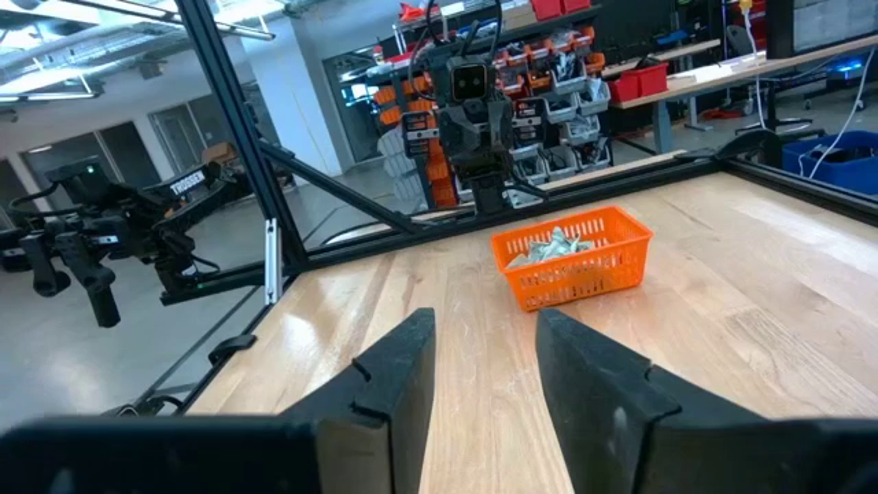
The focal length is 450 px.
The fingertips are 19.0 centimeters off the tabletop.
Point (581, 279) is 2.8 centimeters above the tabletop.
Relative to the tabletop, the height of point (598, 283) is 1.8 centimeters.
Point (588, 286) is 1.7 centimeters above the tabletop.
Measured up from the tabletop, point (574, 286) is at 2.1 centimeters.
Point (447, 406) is 0.0 centimeters above the tabletop.
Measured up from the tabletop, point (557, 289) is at 2.2 centimeters.
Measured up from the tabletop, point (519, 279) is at 4.5 centimeters.
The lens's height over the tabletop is 24.8 centimeters.
